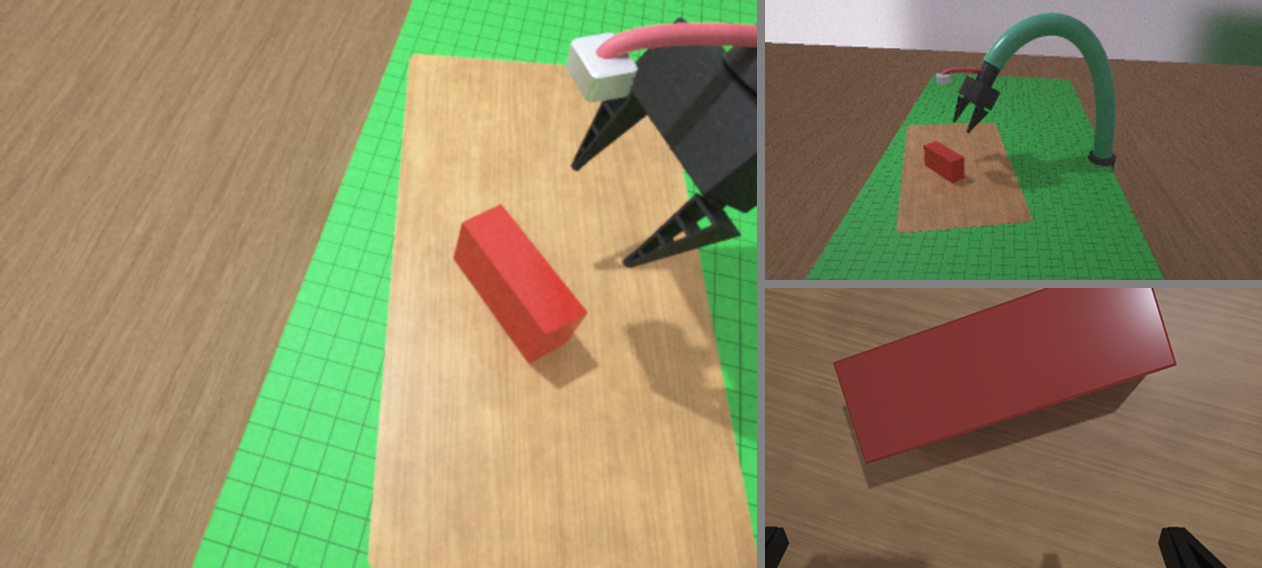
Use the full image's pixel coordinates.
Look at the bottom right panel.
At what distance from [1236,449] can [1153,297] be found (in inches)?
4.57

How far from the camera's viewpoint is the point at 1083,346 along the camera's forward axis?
0.194 m

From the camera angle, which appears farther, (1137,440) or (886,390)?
(1137,440)

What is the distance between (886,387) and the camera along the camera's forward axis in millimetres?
204

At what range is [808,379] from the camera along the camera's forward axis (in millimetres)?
283

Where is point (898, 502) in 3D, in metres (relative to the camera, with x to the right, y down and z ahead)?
(-0.069, 0.045, 0.281)

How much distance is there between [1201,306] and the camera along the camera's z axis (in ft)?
0.841

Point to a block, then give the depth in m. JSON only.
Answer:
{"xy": [1001, 365], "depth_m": 0.198}

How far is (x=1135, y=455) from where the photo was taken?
265mm

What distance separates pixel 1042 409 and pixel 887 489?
0.105m

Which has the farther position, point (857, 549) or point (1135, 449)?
point (857, 549)

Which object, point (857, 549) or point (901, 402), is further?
point (857, 549)

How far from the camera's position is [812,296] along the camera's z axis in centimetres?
28.0

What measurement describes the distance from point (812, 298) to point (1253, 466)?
0.894 feet

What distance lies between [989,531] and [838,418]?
114mm

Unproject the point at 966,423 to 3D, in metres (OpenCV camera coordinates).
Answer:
(-0.020, -0.002, 0.201)

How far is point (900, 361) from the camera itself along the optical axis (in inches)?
7.96

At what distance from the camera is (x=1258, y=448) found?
0.257 metres
